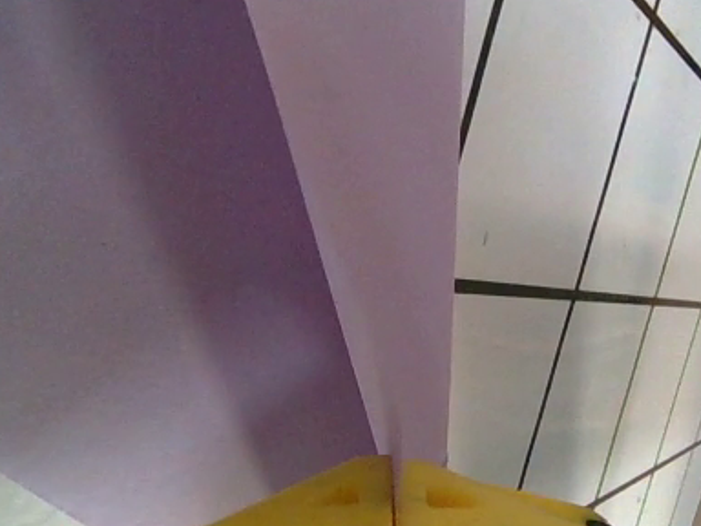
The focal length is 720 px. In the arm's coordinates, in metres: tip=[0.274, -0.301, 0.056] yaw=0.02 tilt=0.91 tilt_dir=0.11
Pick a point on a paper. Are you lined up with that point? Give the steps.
Paper: pixel (221, 6)
Where the gripper would land, going straight down: (181, 377)
Error right in the image ≈ 0.015 m
Error up in the image ≈ 0.057 m
Image right, in the arm's axes = (cos(yaw), sin(yaw)) = (cos(0.02), sin(0.02)) = (1.000, 0.020)
Image up, in the arm's axes = (-sin(yaw), cos(yaw)) = (-0.020, 1.000)
Move = error right × image right + error up × image up = 0.015 × (1.000, 0.020) + 0.057 × (-0.020, 1.000) = (0.014, 0.057) m
Target = tip + move = (0.274, -0.301) + (0.014, 0.057) = (0.288, -0.244) m
Distance to move = √(0.014² + 0.057²) = 0.059 m
Lined up (within 0.02 m)? 0.059 ≥ 0.02, so no
